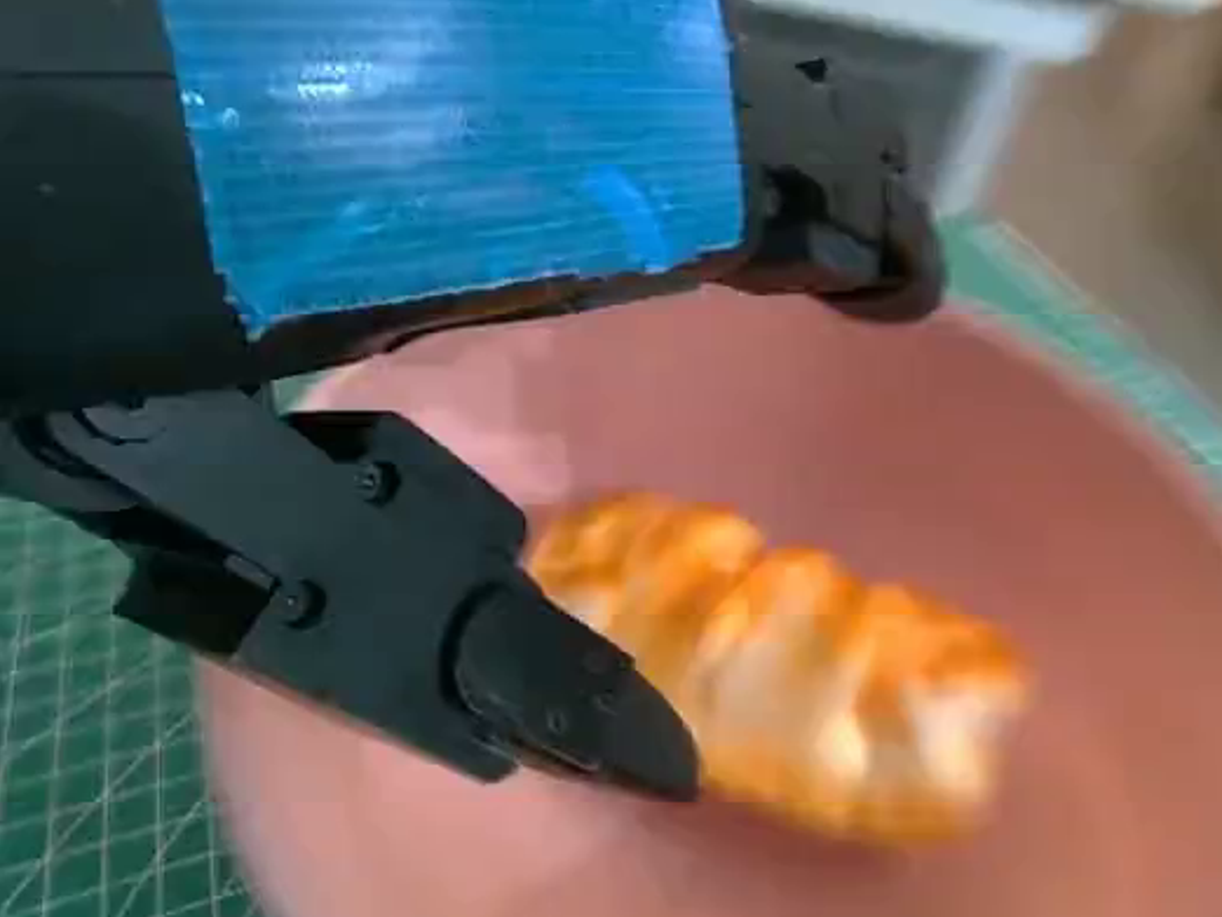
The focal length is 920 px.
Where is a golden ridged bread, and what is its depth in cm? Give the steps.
Position in the image: (845, 704)
Edges: (710, 790), (813, 553)
Apparent size = √((813 − 710)² + (790 − 553)²) = 258 px
Actual size ≈ 5.3 cm
Distance = focal length × actual size ÷ apparent size = 920 × 5.3 ÷ 258 = 18.9 cm
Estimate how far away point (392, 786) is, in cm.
15.4
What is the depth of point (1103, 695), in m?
0.212
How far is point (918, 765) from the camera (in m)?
0.182
